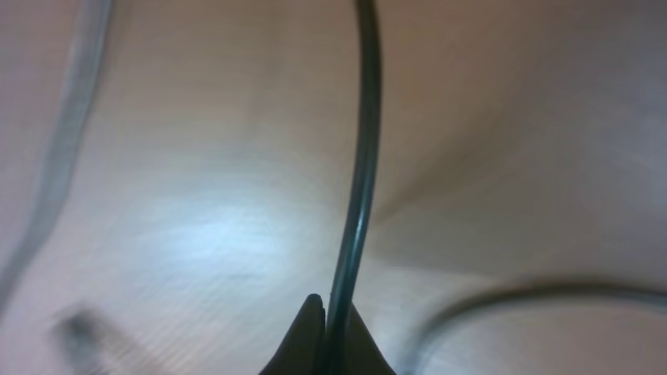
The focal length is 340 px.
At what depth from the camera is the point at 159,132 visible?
0.125 m

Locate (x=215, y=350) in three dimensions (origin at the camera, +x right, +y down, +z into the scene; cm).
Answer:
(-5.3, 7.5, 15.4)

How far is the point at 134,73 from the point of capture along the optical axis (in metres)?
0.120

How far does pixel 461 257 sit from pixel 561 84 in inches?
2.07

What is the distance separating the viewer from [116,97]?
0.127m

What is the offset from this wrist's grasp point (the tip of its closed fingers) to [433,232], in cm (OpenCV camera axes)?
(3.1, -2.1, 0.7)

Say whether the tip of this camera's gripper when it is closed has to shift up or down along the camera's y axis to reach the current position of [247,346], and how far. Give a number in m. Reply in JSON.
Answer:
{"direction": "down", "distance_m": 0.034}

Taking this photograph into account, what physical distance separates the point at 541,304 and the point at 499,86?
64 mm

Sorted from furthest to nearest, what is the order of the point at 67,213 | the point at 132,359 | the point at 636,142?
the point at 132,359
the point at 67,213
the point at 636,142

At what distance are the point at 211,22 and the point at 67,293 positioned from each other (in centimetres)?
17.0

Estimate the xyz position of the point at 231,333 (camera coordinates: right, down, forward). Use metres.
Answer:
(-0.043, 0.064, 0.147)

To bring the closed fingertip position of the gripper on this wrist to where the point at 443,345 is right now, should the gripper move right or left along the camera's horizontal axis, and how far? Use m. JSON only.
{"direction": "right", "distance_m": 0.038}

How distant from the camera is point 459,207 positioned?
0.317 feet

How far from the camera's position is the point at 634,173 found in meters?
0.080

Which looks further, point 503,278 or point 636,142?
point 503,278

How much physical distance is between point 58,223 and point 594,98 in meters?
0.217

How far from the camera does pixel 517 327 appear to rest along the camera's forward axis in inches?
4.02

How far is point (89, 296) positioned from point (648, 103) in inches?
9.24

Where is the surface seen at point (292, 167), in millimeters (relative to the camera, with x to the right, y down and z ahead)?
(-12, -6, 111)

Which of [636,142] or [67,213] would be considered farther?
[67,213]

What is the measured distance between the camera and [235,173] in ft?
0.390

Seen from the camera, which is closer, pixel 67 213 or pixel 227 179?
pixel 227 179

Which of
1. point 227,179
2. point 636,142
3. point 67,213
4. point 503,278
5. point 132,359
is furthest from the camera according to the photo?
point 132,359

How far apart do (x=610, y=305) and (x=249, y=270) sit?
115 millimetres

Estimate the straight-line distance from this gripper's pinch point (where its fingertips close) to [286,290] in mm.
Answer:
37

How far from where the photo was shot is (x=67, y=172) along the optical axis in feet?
0.492

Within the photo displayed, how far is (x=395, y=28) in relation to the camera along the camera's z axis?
87mm
